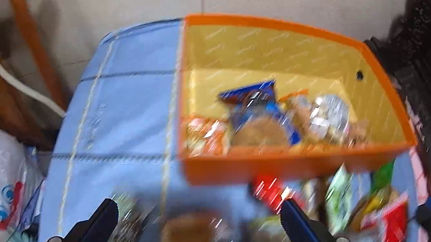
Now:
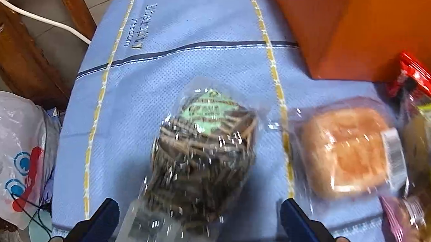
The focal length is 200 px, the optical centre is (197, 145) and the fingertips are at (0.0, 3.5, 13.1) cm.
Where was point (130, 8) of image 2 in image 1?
[88, 104]
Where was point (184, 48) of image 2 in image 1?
[116, 156]
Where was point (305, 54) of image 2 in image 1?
[187, 171]
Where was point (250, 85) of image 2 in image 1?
[148, 191]
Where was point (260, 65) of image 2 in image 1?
[158, 176]
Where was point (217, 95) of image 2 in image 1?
[125, 198]
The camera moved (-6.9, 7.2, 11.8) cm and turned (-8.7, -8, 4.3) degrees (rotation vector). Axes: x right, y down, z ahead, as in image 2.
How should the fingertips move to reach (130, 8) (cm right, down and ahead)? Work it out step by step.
Same point in image 1: (88, 104)
Lens distortion: too large to triangulate
Depth ≈ 20.9 cm
Right of the camera ≈ -9.0 cm
Down from the camera ≈ -18.4 cm
Offset = (right, down, depth) - fingertips = (-9.0, -18.4, 20.9) - (0.0, 3.5, 13.1) = (-9.0, -21.9, 7.8) cm
Would the fingertips close on that exact spot? no
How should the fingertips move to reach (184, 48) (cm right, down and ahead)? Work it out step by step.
Same point in image 1: (116, 156)
Lens distortion: too large to triangulate
Depth ≈ 17.1 cm
Right of the camera ≈ -1.2 cm
Down from the camera ≈ -9.1 cm
Offset = (right, down, depth) - fingertips = (-1.2, -9.1, 17.1) - (0.0, 3.5, 13.1) = (-1.2, -12.6, 4.0) cm
Would the fingertips close on that exact spot? no
